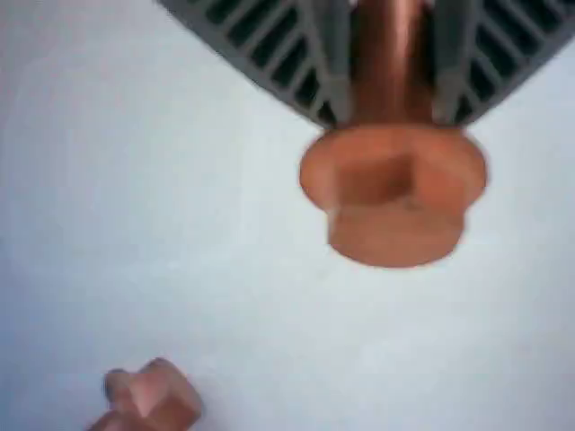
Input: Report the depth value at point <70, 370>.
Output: roughly 21 cm
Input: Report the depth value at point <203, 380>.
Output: roughly 22 cm
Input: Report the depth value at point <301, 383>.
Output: roughly 22 cm
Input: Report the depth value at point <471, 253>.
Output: roughly 19 cm
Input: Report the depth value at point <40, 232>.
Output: roughly 19 cm
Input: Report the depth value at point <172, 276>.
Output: roughly 20 cm
